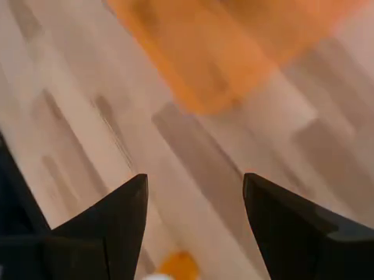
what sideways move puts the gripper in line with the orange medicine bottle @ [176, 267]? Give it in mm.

left by 10 mm

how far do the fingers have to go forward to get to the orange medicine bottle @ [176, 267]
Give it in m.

0.099 m

